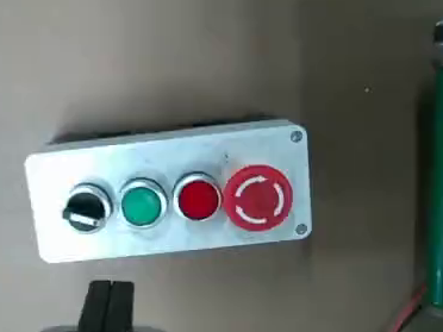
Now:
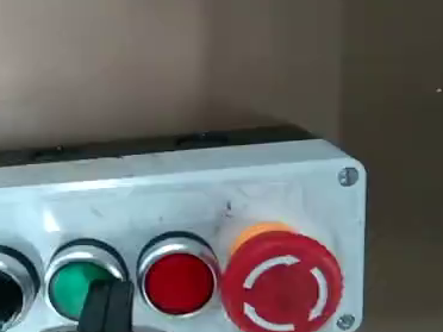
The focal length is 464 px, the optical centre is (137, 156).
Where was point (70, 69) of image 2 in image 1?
[122, 81]
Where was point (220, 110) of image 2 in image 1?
[221, 106]
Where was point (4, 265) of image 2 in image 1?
[94, 192]
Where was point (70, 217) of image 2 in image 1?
[131, 164]
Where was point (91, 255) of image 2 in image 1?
[145, 184]
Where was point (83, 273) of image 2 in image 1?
[142, 195]
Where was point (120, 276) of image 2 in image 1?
[163, 197]
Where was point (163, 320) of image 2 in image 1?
[190, 224]
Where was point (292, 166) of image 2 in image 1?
[263, 130]
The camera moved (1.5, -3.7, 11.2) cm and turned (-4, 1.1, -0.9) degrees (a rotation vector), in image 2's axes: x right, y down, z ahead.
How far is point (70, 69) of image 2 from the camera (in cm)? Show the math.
In image 1: (122, 81)
Lens distortion: small
Corrected for the turn = (122, 81) rotated by (4, -1.1, 0.9) degrees = (114, 47)
Disparity in x = 114 - 70 = 44 px
Pixels from centre = 114 - 137 = -23 px
Depth = (focal length * move right - pixels from centre * move ahead) / disparity = (464 * 1.5 - (-23) * 11.2) / 44 = (696 - (-257.6)) / 44 = 953.6 / 44 = 21.7 cm
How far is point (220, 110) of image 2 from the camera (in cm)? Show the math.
In image 1: (221, 106)
Lens distortion: small
Corrected for the turn = (221, 106) rotated by (4, -1.1, 0.9) degrees = (214, 74)
Disparity in y = 74 - 110 = -36 px
Pixels from centre = 74 - 156 = -82 px
Depth = (focal length * move down - pixels from centre * move ahead) / disparity = (464 * (-3.7) - (-82) * 11.2) / (-36) = (-1716.8 - (-918.4)) / (-36) = -798.4 / (-36) = 22.2 cm
